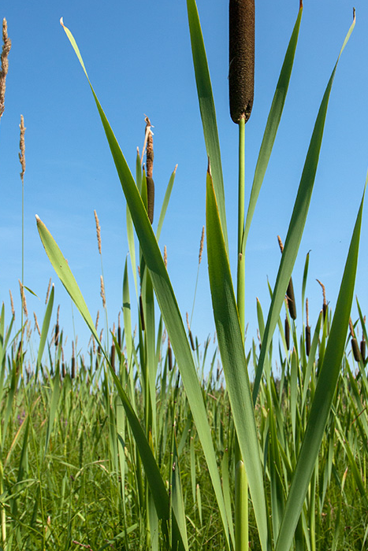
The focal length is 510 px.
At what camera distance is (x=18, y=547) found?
148 centimetres

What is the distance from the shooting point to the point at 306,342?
2286 millimetres

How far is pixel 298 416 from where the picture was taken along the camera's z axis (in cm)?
161

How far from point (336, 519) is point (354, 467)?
0.20 meters

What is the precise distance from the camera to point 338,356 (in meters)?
0.65

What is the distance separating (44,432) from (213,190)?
2.59 meters

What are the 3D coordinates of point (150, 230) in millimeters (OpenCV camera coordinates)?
(-43, -58, 647)

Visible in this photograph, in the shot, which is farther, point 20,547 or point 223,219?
point 20,547

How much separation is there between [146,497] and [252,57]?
3.33 feet

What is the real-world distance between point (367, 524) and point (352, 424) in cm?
52

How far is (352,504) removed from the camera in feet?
6.44

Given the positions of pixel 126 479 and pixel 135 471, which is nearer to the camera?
pixel 135 471

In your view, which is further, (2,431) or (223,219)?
(2,431)

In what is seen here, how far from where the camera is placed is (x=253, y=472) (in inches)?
25.9

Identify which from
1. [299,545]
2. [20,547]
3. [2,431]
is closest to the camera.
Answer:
[299,545]

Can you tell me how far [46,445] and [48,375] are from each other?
63cm

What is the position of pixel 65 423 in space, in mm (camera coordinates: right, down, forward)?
(-696, 864, 3070)

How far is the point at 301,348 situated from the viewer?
1668 millimetres

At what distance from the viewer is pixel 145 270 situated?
3.78ft

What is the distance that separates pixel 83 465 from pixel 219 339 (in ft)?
4.60

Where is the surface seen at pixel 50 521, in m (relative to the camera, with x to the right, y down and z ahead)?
(-0.40, 0.74, 1.59)

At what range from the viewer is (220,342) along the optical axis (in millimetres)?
643

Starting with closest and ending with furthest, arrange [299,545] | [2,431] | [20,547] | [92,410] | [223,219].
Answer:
1. [223,219]
2. [299,545]
3. [20,547]
4. [2,431]
5. [92,410]
